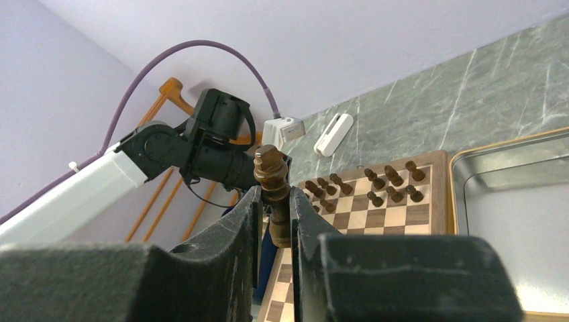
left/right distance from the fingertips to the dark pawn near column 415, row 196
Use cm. 17.4 centimetres right.
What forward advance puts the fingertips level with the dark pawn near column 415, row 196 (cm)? 13.2 centimetres.
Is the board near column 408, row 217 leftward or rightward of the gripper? Right.
